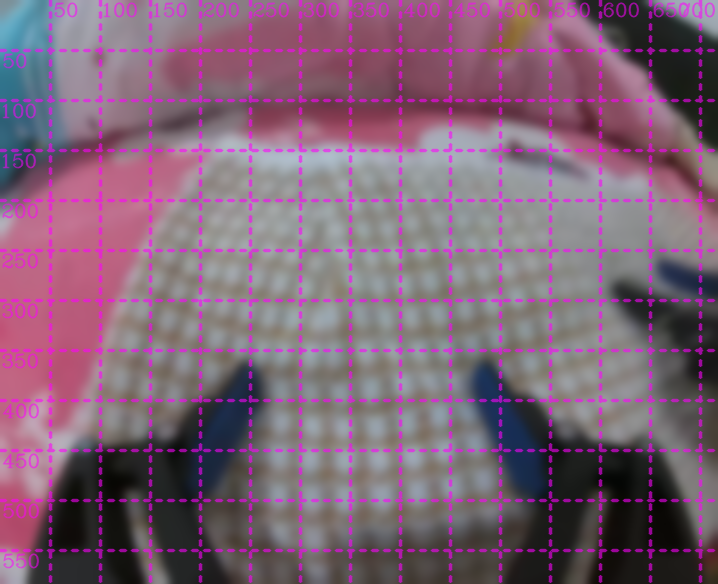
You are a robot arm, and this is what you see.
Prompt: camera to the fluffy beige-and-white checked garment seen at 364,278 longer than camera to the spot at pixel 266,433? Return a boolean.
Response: True

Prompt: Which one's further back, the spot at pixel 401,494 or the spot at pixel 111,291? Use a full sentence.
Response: Of the spot at pixel 401,494 and the spot at pixel 111,291, the one sitting further away is the spot at pixel 111,291.

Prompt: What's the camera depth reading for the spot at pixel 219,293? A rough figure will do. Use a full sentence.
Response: The depth of the spot at pixel 219,293 is 13 cm.

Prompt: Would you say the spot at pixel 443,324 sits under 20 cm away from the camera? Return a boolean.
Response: True

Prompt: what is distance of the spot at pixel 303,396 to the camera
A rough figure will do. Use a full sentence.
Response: The spot at pixel 303,396 appears at a camera distance of 12 cm.

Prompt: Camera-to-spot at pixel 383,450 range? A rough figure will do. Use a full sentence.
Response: The estimated depth of the spot at pixel 383,450 from the camera is 10 cm.

